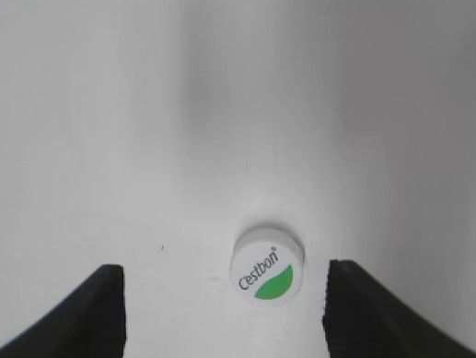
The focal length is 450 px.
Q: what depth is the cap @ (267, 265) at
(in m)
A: 0.187
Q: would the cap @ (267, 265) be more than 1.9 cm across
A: yes
